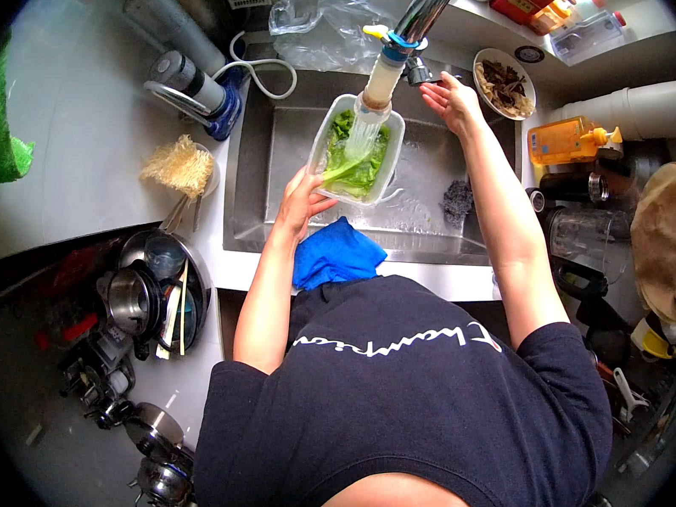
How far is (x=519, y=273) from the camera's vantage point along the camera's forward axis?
247 mm

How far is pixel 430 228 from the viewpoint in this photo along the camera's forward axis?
71.3 cm

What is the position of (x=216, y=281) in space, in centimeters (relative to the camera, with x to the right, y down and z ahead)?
(-25.5, 6.1, 50.3)

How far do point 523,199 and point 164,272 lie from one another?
616mm

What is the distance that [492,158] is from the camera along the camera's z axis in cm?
28.1

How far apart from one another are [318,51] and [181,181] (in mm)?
340

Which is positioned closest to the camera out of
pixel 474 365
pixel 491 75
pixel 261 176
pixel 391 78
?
pixel 474 365

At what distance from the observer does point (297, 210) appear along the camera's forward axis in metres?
0.36

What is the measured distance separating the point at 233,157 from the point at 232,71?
0.592ft

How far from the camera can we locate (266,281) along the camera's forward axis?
353mm

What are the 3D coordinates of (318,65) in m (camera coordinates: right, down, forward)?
(-0.040, -0.351, 0.398)

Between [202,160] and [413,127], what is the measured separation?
55.7 centimetres

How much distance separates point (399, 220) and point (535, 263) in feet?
1.57

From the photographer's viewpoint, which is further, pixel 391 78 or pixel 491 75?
pixel 491 75

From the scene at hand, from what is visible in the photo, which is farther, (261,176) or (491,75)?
(261,176)

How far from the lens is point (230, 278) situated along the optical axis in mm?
507

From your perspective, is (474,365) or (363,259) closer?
(474,365)

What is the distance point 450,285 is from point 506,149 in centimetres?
46.6

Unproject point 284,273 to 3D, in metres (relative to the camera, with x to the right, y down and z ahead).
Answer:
(-0.076, 0.028, 0.365)

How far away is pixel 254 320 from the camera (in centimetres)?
33.3

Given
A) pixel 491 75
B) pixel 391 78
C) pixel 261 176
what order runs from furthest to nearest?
1. pixel 261 176
2. pixel 491 75
3. pixel 391 78

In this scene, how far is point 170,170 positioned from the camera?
1.057 feet

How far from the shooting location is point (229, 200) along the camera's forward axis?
0.47m
